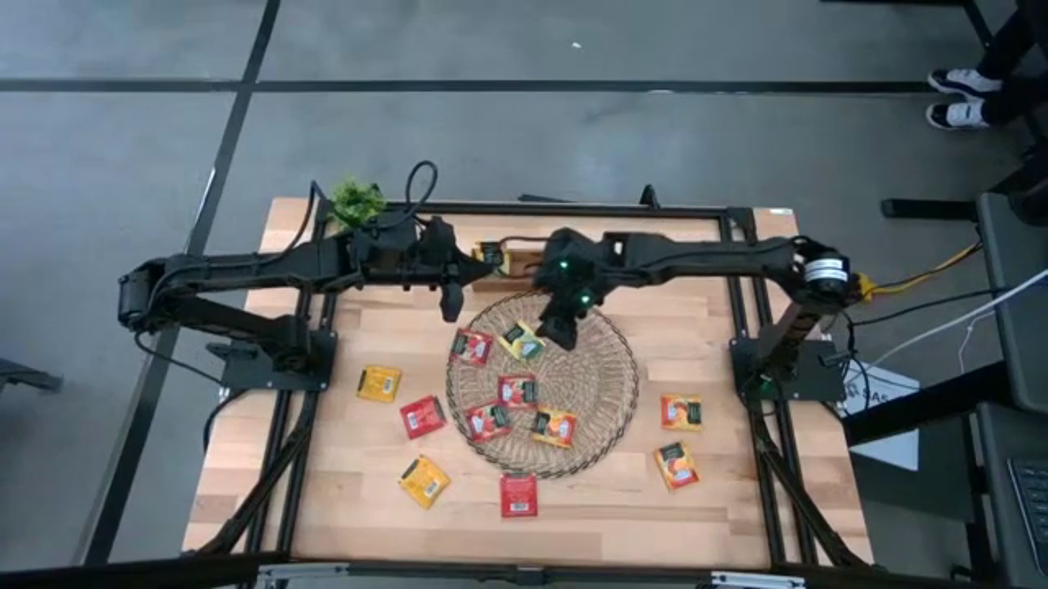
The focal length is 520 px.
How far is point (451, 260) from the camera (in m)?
0.832
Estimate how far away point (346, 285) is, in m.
0.735
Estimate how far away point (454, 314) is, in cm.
76.8
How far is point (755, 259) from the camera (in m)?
0.684
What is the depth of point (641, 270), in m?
0.741
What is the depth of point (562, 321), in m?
0.832
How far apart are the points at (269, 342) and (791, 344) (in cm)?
88.1
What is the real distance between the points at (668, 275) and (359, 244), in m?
0.434
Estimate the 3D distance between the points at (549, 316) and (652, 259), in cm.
19.1
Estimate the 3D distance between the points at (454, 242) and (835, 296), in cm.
52.2
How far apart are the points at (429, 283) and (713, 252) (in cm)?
41.4
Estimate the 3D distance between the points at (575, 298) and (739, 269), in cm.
25.6
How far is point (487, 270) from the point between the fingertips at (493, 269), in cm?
1.8
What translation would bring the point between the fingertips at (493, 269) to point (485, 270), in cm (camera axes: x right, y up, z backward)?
-1.2, -0.3, 1.7
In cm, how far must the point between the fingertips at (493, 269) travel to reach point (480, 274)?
2.8
